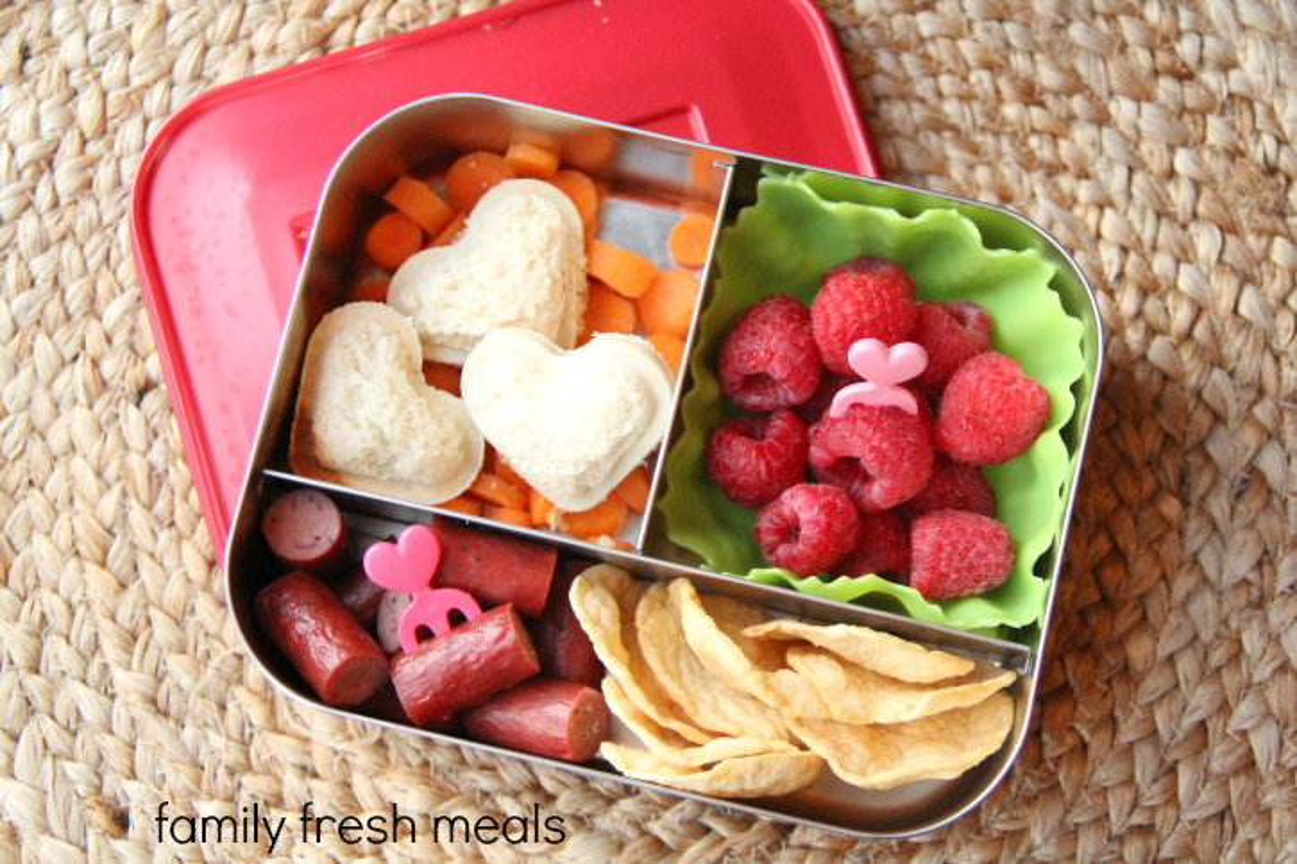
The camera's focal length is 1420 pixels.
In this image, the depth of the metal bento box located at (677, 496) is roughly 36.5 centimeters.
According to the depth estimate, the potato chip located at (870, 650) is 33.5 centimeters from the camera.
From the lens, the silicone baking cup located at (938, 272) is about 37.2 centimeters away.
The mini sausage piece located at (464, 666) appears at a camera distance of 33.8 centimeters.
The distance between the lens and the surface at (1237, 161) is 39.3 centimeters.
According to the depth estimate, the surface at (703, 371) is 37.2 centimeters from the camera.
